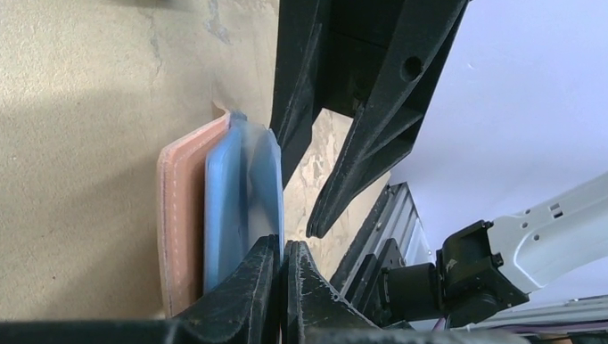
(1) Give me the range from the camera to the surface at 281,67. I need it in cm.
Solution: 16.5
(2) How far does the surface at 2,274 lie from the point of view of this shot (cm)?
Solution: 14.3
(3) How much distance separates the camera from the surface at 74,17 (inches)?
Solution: 8.0
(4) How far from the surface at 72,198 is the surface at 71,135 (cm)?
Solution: 3.1
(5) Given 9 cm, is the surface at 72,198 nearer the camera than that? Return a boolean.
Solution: False
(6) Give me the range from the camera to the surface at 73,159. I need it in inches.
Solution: 7.1
